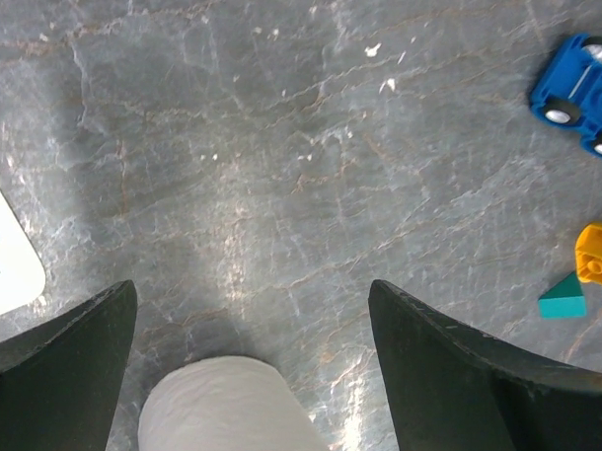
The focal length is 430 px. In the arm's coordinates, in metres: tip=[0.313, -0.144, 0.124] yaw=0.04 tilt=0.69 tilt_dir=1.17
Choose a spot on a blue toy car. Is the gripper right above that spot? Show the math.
Blue toy car: pixel (598, 99)
Spot straight below the gripper: (188, 220)
Gap right in the picture ≈ 0.293 m
Gap up in the picture ≈ 0.073 m
Picture right, in the arm's axes = (cos(yaw), sin(yaw)) = (cos(0.04), sin(0.04)) = (0.999, 0.040)
Picture up, in the arm's axes = (-sin(yaw), cos(yaw)) = (-0.040, 0.999)
Move = gap right × picture right + gap up × picture up = 0.293 × (0.999, 0.040) + 0.073 × (-0.040, 0.999) = (0.290, 0.085) m
New position = tip + move = (0.313, -0.144) + (0.290, 0.085) = (0.603, -0.059) m
Length of the move = √(0.290² + 0.085²) = 0.302 m
Lined up (within 0.02 m)? 0.302 ≥ 0.02, so no
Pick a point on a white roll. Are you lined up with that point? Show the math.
White roll: pixel (224, 424)
Spot straight below the gripper: (188, 220)
Gap right in the picture ≈ 0.004 m
Gap up in the picture ≈ -0.100 m
Picture right, in the arm's axes = (cos(yaw), sin(yaw)) = (cos(0.04), sin(0.04)) = (0.999, 0.040)
Picture up, in the arm's axes = (-sin(yaw), cos(yaw)) = (-0.040, 0.999)
Move = gap right × picture right + gap up × picture up = 0.004 × (0.999, 0.040) + (-0.100) × (-0.040, 0.999) = (0.008, -0.100) m
New position = tip + move = (0.313, -0.144) + (0.008, -0.100) = (0.321, -0.244) m
Length of the move = √(0.008² + (-0.100)²) = 0.100 m
Lined up (within 0.02 m)? 0.100 ≥ 0.02, so no
